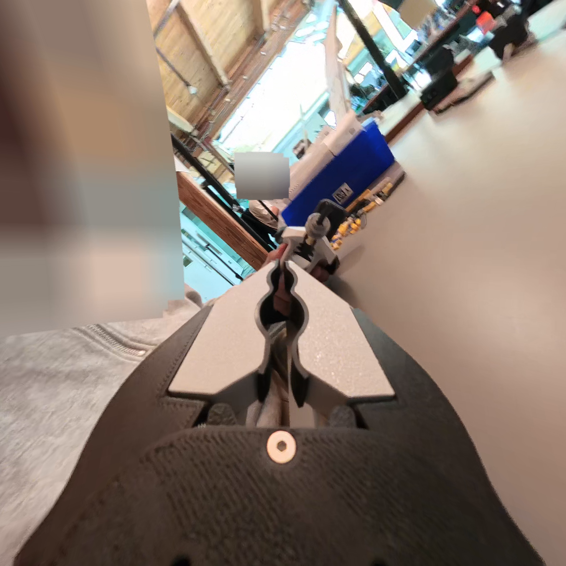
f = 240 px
Need depth of the spot at pixel (355, 310) from the camera. 3.7 inches
If I drew a straight line from the spot at pixel (355, 310) to the spot at pixel (549, 9), how long would it be? 33.2 inches
How far off is the spot at pixel (549, 9) from whoever took this picture? 18.7 inches
